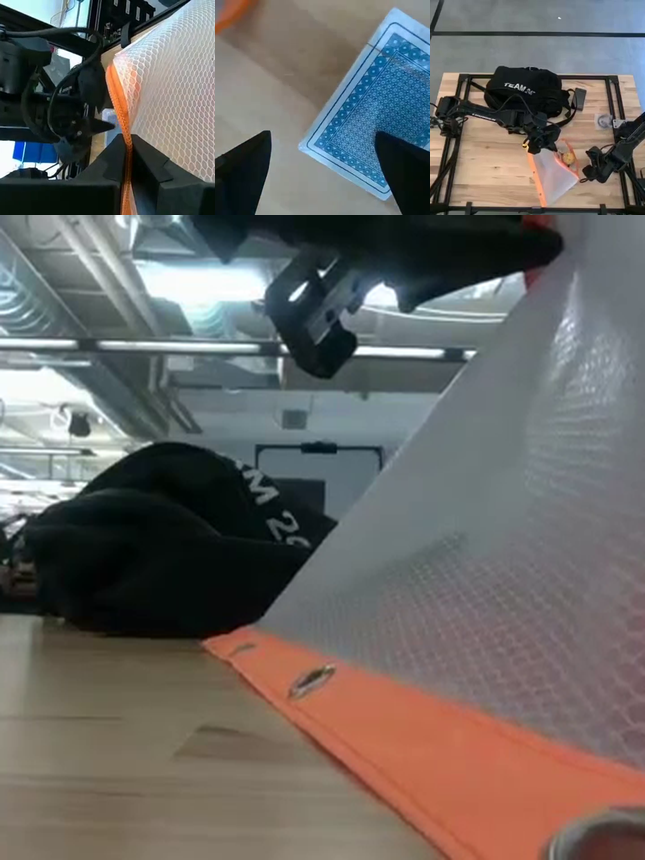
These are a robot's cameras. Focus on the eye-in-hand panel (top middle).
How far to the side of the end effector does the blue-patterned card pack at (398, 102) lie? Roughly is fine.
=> Estimate: 4 cm to the right.
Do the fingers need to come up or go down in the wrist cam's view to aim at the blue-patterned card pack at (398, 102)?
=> Up, in the image.
